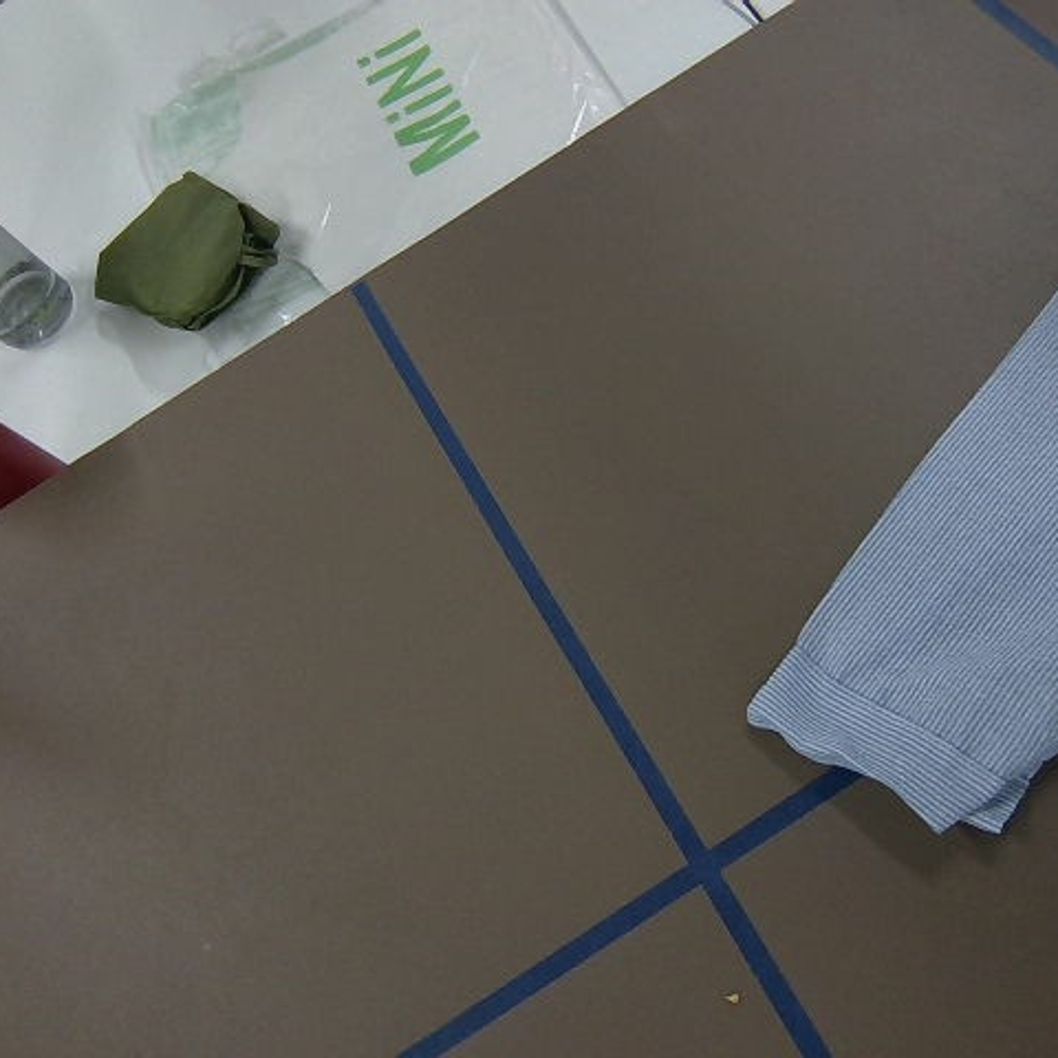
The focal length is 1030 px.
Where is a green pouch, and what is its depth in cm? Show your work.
Position in the image: (199, 243)
Edge pixels: (138, 308), (242, 203)
Apparent span = √((242 − 138)² + (308 − 203)²) = 148 px
Real span ≈ 10.7 cm
Distance = focal length × real span ÷ apparent span = 1030 × 10.7 ÷ 148 = 74.5 cm
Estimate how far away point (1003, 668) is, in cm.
43.7
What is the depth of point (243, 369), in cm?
60.9
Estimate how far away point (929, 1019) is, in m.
0.397
